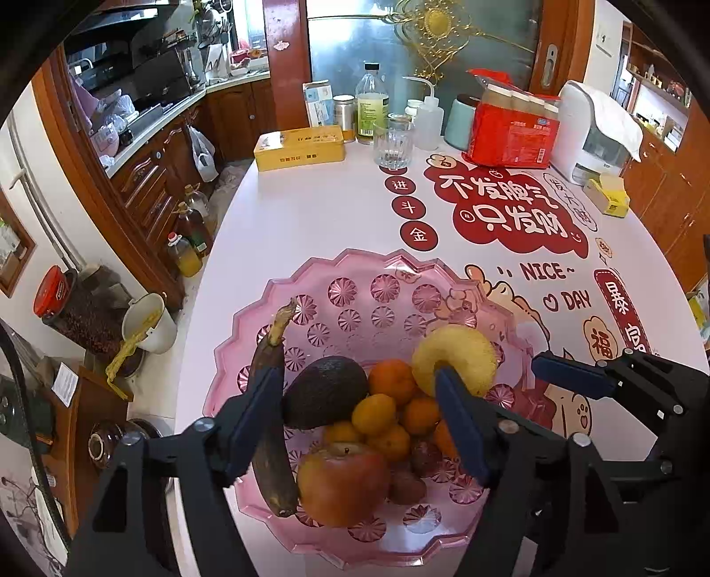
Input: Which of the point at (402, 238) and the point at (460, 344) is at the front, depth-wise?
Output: point at (460, 344)
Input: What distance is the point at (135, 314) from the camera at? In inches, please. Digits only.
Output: 38.2
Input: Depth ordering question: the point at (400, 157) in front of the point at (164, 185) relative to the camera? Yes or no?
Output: yes
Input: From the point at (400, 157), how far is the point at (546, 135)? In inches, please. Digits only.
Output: 16.1
